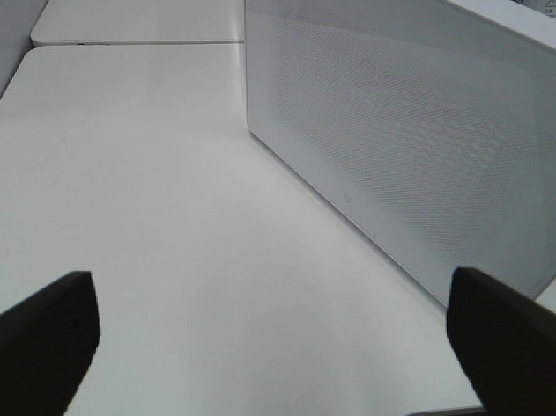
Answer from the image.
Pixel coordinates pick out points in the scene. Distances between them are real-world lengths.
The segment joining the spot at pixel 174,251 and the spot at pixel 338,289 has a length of 161mm.
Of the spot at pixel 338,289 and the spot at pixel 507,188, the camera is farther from the spot at pixel 338,289.
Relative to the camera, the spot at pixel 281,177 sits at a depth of 492mm.
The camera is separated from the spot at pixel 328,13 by 315mm.
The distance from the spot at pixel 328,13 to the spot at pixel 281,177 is 210mm.
